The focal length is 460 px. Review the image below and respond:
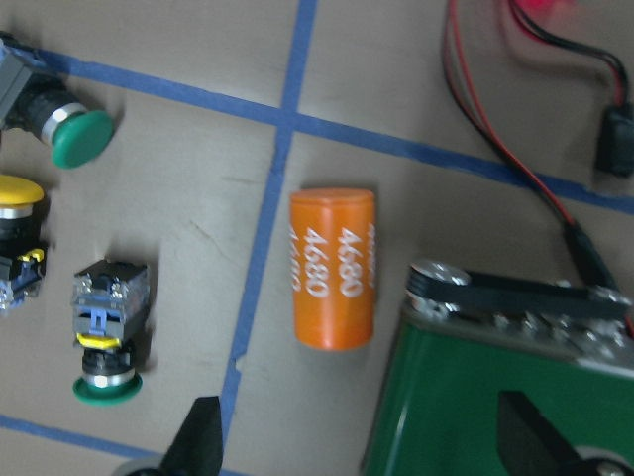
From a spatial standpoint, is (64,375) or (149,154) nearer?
(149,154)

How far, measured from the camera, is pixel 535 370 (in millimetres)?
213

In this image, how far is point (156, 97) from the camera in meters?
0.265

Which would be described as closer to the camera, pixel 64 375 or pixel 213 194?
pixel 213 194

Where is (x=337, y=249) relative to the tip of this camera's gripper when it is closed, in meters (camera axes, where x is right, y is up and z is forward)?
(-0.003, 0.053, 0.074)

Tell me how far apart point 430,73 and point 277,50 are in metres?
0.086

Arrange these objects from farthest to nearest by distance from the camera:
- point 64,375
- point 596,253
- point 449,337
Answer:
point 64,375
point 596,253
point 449,337

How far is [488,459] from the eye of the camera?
0.222 m

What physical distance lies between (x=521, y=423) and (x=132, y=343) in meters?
0.230

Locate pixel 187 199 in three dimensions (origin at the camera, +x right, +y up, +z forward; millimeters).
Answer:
(-79, 24, 277)

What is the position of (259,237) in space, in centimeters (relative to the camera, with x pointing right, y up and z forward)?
(-3.7, 0.1, 28.1)

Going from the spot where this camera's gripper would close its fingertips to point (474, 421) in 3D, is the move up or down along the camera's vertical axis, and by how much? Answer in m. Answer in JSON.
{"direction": "down", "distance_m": 0.029}

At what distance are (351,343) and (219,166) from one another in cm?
12.8

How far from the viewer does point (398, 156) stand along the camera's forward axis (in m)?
0.267

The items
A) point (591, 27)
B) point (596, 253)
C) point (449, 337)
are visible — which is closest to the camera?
point (449, 337)

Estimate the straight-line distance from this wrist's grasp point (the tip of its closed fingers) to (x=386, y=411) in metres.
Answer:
0.078

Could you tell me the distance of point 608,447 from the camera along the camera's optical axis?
21.9cm

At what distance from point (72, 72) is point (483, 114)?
0.776ft

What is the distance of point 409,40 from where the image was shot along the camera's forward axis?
254 millimetres

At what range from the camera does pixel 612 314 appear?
236 millimetres

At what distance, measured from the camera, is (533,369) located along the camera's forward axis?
0.213 metres

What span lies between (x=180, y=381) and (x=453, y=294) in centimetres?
19.2

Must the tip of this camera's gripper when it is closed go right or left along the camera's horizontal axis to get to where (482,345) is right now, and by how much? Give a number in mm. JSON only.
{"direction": "right", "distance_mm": 63}

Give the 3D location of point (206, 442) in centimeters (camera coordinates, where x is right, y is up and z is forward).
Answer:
(-3.2, -5.7, 12.9)

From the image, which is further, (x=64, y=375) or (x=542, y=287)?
(x=64, y=375)

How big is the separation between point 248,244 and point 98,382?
11.8 centimetres

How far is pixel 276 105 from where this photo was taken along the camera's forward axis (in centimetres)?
26.3
